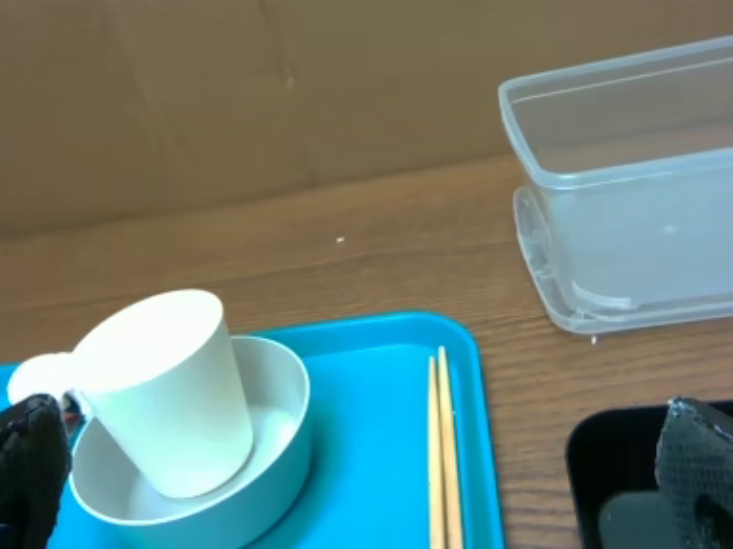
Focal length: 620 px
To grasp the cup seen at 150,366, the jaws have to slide left.
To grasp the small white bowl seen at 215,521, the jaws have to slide left.
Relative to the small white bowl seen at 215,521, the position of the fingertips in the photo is higher.
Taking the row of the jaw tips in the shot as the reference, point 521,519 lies below it.
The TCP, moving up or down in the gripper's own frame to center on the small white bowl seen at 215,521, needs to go 6.5 inches down.
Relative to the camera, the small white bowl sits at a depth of 10.6 inches.
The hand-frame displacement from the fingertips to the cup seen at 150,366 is 3.8 inches left, 4.6 inches down and 6.1 inches forward.
